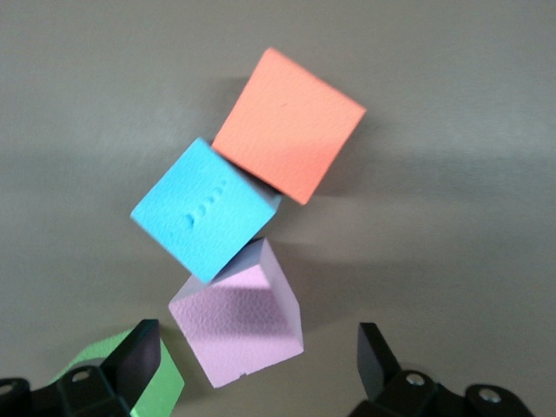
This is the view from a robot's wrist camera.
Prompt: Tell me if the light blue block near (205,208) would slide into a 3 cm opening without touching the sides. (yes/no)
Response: no

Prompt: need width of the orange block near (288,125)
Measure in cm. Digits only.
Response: 5.9

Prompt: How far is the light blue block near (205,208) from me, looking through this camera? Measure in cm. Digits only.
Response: 18.7

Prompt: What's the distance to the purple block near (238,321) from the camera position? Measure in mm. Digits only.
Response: 195

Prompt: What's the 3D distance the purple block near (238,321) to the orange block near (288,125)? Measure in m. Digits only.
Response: 0.114

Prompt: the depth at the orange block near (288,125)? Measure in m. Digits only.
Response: 0.177

